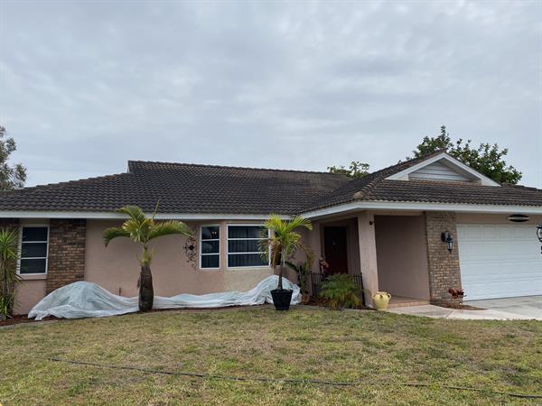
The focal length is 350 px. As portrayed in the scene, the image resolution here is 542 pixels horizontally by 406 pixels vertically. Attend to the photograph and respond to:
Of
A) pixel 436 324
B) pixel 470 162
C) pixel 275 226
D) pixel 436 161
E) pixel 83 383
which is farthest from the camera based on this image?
pixel 470 162

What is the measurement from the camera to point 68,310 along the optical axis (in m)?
9.15

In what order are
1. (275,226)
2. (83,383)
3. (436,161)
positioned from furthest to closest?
(436,161)
(275,226)
(83,383)

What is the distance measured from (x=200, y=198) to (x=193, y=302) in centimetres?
372

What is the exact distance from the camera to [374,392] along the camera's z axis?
403cm

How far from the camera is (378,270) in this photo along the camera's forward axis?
42.3 feet

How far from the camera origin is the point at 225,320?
336 inches

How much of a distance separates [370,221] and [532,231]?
6.83 m

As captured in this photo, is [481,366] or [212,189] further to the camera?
[212,189]

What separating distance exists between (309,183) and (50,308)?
1148 centimetres

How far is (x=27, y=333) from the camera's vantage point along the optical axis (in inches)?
294

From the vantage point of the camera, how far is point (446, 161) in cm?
1276

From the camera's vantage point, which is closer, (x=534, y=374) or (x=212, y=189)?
(x=534, y=374)

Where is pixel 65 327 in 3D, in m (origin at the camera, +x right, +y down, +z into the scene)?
(-4.67, 2.84, 7.98)

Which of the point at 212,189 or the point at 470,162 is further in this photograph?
the point at 470,162

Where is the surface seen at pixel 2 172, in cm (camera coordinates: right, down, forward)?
(-2216, -249, 2898)

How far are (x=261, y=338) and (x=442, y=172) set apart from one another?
31.7ft

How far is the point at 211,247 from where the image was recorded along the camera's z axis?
38.9ft

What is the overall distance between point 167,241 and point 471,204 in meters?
9.54

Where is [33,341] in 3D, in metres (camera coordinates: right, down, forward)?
(-4.52, 2.65, 6.71)

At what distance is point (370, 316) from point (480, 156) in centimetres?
2381

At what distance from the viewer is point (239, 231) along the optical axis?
39.9 feet

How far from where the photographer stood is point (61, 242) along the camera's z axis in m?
10.2
